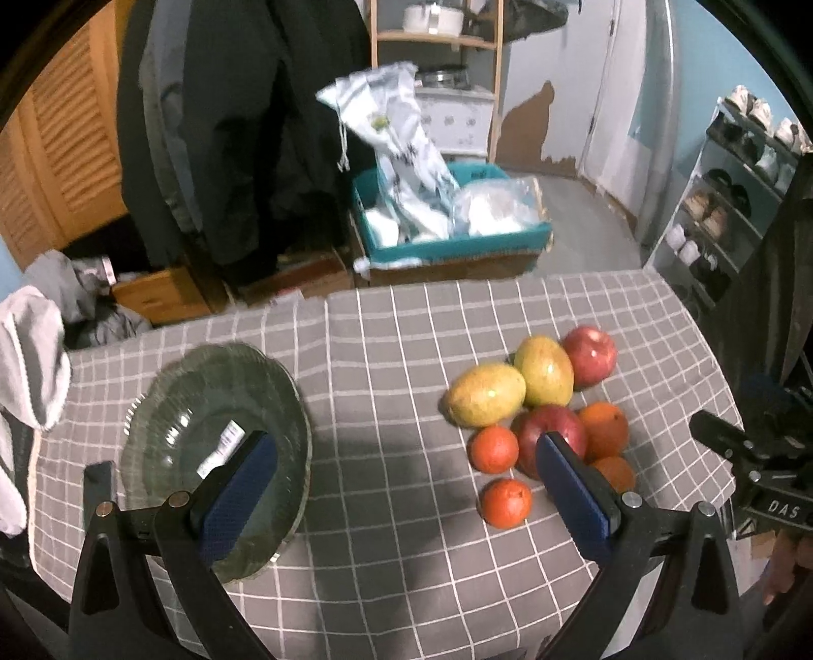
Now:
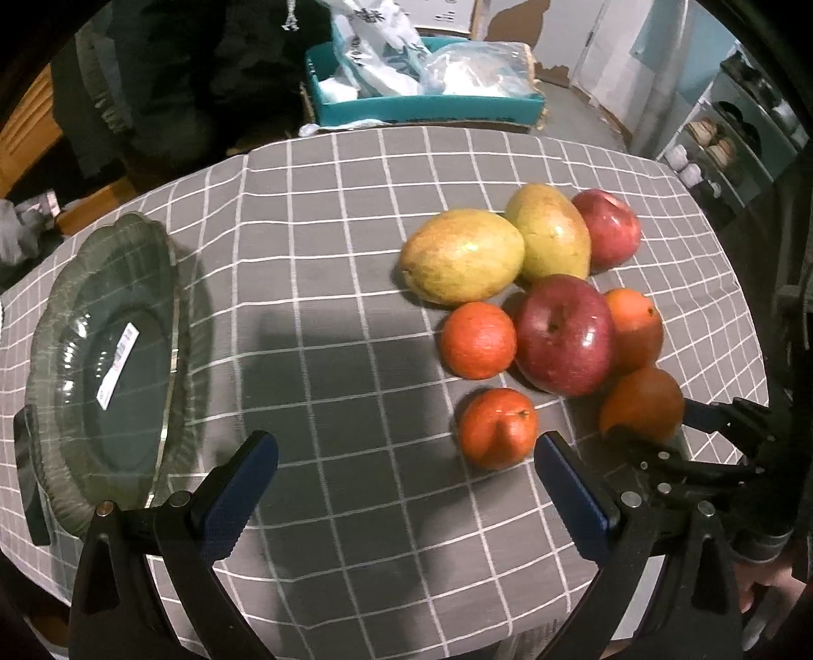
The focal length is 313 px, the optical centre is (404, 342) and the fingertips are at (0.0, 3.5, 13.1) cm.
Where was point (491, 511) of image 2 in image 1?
[503, 556]
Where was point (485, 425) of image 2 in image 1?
[498, 500]
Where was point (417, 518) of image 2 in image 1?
[455, 560]
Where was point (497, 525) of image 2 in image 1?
[507, 565]
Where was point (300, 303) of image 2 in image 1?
[379, 426]
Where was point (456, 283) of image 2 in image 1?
[481, 416]
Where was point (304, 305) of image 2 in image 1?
[381, 427]
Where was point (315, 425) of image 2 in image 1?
[391, 503]
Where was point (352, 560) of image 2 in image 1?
[412, 587]
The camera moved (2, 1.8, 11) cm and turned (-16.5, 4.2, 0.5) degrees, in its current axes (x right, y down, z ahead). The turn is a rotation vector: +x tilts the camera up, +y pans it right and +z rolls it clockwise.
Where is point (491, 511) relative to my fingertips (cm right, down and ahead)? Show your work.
Same point in image 1: (503, 556)
Lens distortion: too large to triangulate
Depth: about 16.2 cm
Right of the camera: about 5.2 cm
Down from the camera: about 10.1 cm
Offset = (right, down, depth) - fingertips = (5.2, 10.1, 16.2) - (0.0, 3.5, 13.1) = (5.2, 6.6, 3.1) cm
Would closing now pinch that exact spot? no
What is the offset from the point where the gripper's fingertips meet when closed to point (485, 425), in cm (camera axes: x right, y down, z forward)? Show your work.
Same point in image 1: (498, 500)
Lens distortion: too large to triangulate
Depth: about 15.0 cm
Right of the camera: about 4.1 cm
Down from the camera: about 4.2 cm
Offset = (right, down, depth) - fingertips = (4.1, 4.2, 15.0) - (0.0, 3.5, 13.1) = (4.1, 0.7, 1.9) cm
Would closing now pinch that exact spot? no
